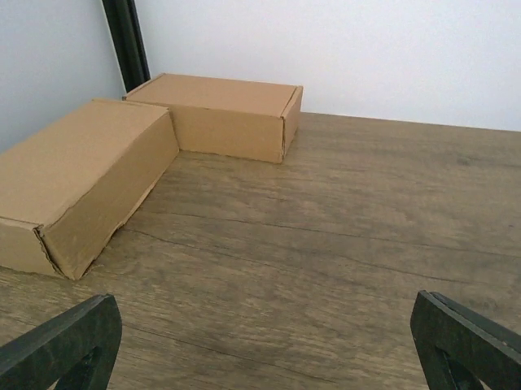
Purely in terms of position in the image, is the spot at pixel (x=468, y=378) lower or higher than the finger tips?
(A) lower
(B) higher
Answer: A
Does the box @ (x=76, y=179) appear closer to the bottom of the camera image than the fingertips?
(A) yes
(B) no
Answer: B
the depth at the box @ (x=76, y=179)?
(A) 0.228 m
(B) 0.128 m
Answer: A
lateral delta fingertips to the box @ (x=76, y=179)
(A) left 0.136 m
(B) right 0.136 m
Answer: A
